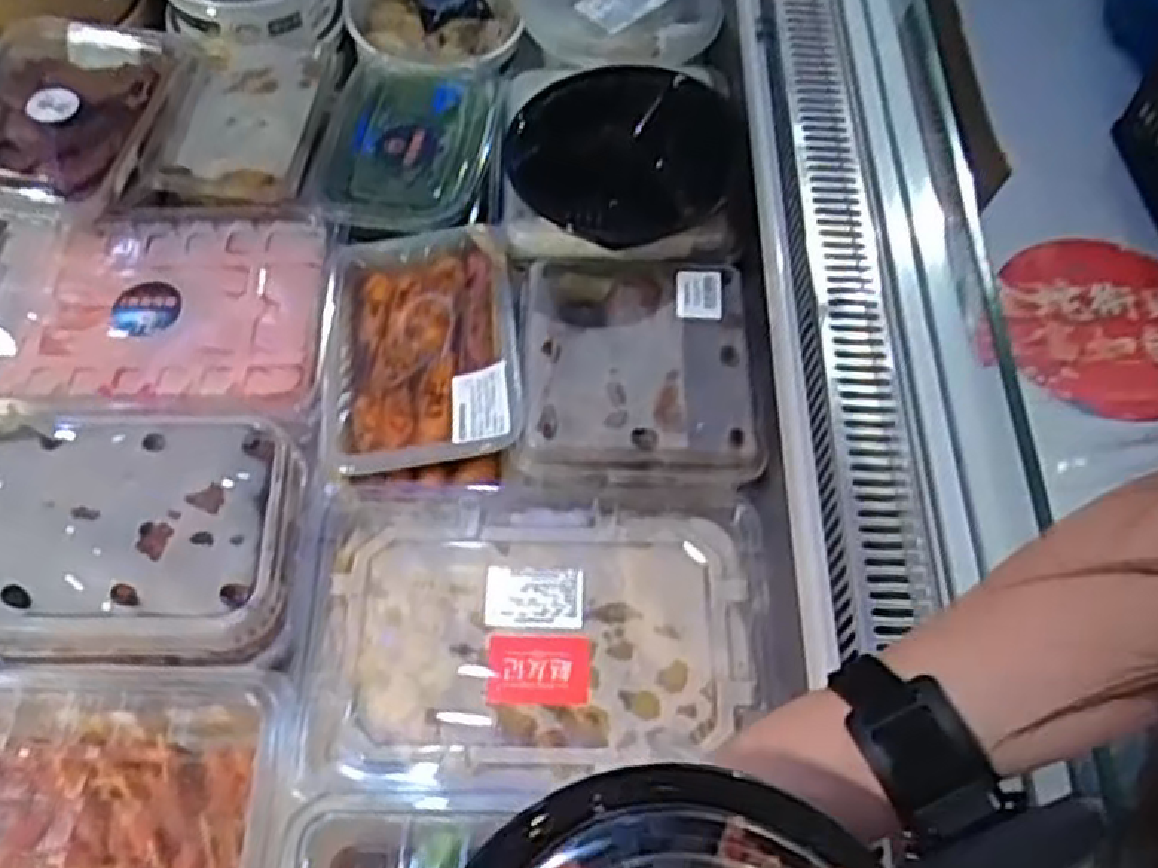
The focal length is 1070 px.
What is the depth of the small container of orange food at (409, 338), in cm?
76.1
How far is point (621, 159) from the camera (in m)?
0.758
